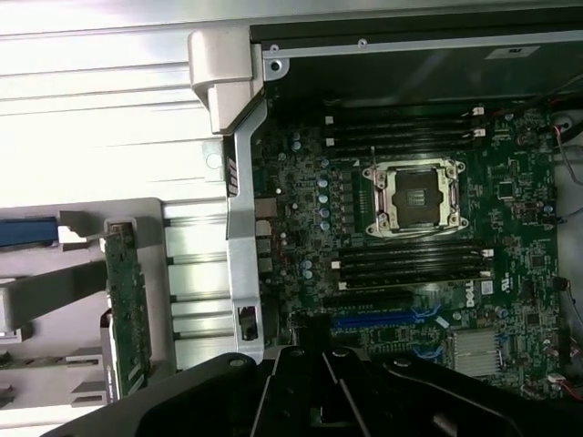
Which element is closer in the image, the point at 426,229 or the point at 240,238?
the point at 240,238

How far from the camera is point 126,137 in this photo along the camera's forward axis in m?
0.366

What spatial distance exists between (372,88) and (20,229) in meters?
0.311

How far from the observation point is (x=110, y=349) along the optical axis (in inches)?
11.49

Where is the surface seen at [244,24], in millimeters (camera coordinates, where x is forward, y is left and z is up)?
(360, 46, 201)

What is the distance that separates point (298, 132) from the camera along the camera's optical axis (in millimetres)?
349

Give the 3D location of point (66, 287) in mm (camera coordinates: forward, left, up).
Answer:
(298, 188, -54)

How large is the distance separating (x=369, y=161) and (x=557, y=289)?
226mm

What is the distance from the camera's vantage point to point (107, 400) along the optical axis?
32.1 centimetres

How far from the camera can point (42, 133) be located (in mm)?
366

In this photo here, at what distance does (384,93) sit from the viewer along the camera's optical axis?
1.057ft

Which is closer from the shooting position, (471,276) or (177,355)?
(471,276)

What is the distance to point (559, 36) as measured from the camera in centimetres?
20.5

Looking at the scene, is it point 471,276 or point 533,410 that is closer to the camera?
point 533,410

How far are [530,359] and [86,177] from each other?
494mm

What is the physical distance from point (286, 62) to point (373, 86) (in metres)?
0.122

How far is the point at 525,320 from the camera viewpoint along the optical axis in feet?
1.185
